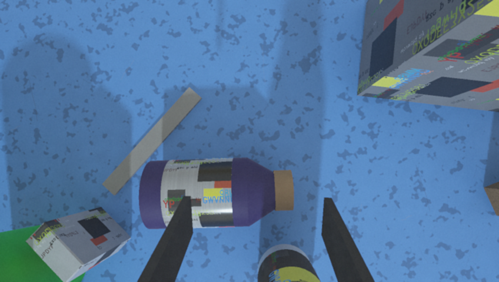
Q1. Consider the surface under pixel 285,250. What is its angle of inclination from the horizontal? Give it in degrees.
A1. 90

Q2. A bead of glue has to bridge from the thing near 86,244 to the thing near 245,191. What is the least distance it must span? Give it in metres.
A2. 0.030

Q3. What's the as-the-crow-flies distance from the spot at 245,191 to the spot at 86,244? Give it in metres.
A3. 0.112

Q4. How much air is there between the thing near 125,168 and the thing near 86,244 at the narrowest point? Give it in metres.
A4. 0.015

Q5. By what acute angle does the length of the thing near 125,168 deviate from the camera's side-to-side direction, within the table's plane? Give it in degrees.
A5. 49

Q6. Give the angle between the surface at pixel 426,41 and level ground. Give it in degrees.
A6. 90

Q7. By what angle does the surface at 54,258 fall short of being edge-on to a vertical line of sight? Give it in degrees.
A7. 90

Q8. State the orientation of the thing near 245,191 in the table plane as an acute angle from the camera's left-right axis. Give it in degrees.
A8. 2

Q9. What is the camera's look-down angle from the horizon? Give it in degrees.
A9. 85

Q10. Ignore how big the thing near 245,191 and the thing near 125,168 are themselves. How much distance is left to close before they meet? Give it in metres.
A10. 0.016

